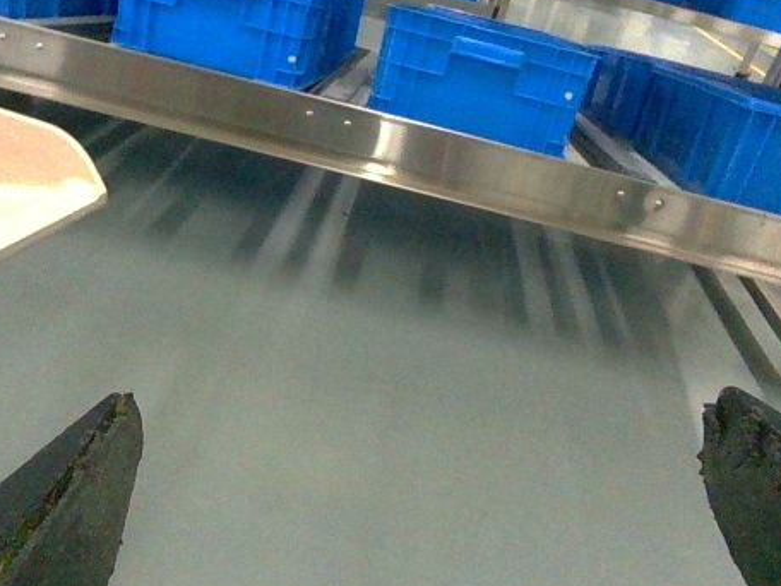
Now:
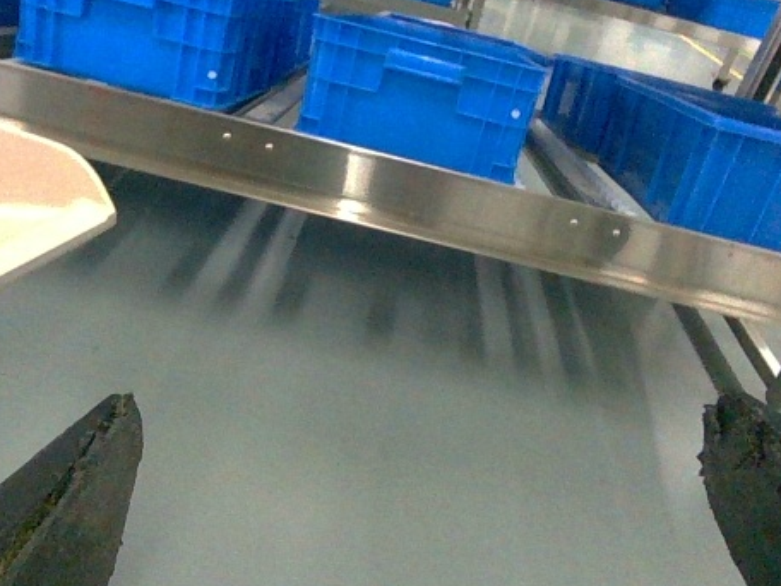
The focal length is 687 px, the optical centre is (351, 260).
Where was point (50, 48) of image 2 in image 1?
[145, 34]
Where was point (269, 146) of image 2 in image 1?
[347, 122]
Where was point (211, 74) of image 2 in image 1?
[291, 58]
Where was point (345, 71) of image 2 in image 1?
[414, 56]
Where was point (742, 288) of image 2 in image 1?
[771, 255]
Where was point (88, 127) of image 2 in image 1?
[185, 105]
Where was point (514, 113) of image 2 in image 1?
[567, 95]
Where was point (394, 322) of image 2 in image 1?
[444, 291]
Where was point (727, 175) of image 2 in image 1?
[759, 152]
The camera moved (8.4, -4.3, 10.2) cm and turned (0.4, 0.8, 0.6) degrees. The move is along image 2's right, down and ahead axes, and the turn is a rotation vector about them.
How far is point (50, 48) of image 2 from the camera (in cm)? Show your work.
In image 1: (145, 34)
Lens distortion: small
Corrected for the turn = (145, 34) rotated by (-0.4, -0.8, -0.6) degrees = (133, 41)
Parallax in x = 133 - 50 = 83 px
Pixels from centre = 133 - 351 = -218 px
Depth = (focal length · move right - pixels from centre · move ahead) / parallax = (687 · 8.4 - (-218) · 10.2) / 83 = (5770.8 - (-2223.6)) / 83 = 7994.4 / 83 = 96.3 cm
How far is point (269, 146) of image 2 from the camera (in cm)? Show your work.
In image 1: (347, 122)
Lens distortion: small
Corrected for the turn = (347, 122) rotated by (-0.4, -0.8, -0.6) degrees = (336, 127)
Parallax in x = 336 - 269 = 67 px
Pixels from centre = 336 - 351 = -15 px
Depth = (focal length · move right - pixels from centre · move ahead) / parallax = (687 · 8.4 - (-15) · 10.2) / 67 = (5770.8 - (-153)) / 67 = 5923.8 / 67 = 88.4 cm
